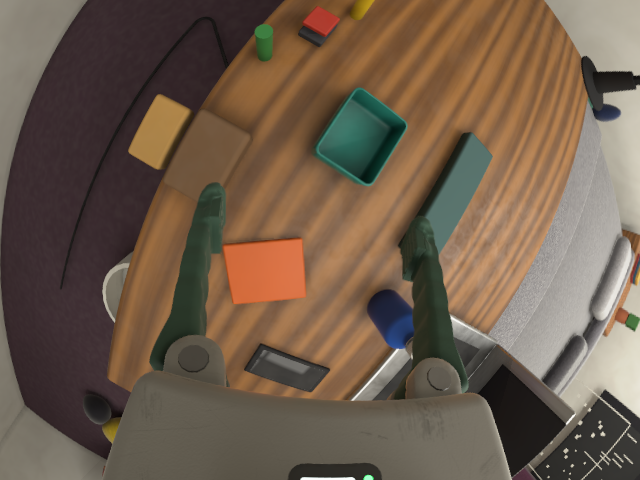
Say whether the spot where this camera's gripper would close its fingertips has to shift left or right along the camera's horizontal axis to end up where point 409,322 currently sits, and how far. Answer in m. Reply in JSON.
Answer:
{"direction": "right", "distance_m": 0.130}

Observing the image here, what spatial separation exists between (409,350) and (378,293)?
12.8 cm

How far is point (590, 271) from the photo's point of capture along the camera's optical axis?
38.51 inches

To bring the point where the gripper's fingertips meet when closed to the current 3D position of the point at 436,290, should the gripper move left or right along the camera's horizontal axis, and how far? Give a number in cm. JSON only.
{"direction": "right", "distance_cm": 5.7}

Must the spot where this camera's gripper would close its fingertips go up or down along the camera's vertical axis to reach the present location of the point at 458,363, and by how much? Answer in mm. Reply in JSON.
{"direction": "down", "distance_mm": 60}

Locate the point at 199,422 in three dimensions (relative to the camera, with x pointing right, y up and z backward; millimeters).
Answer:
(-25, -38, -41)

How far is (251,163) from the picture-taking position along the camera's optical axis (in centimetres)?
34.9

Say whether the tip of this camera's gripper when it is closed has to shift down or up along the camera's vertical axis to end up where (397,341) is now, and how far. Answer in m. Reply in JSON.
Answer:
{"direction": "down", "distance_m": 0.162}

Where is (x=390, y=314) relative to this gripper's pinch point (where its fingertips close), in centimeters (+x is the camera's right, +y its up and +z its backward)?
(10.7, -12.6, -19.4)

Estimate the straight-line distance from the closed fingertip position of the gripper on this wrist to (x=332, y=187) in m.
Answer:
0.212

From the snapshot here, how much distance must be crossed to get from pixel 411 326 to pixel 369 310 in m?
0.094

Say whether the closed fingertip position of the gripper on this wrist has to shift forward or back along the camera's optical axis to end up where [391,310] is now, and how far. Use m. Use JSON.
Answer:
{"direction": "forward", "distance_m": 0.200}

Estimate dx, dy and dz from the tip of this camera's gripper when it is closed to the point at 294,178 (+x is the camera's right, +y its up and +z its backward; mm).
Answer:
(-35, 73, -189)

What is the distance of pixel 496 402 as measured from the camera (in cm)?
43.4

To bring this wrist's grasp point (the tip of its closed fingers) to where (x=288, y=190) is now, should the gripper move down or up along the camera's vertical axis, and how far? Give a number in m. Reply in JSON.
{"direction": "up", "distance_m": 0.056}

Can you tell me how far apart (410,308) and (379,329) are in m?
0.058

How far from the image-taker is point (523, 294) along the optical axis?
764 mm

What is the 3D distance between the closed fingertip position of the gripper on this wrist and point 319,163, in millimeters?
212

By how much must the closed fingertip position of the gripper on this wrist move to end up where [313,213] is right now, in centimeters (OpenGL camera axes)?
(-0.8, 2.4, -20.8)

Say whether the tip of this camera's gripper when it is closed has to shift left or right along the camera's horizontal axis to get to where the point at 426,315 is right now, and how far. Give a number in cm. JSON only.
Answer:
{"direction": "right", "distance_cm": 4.8}
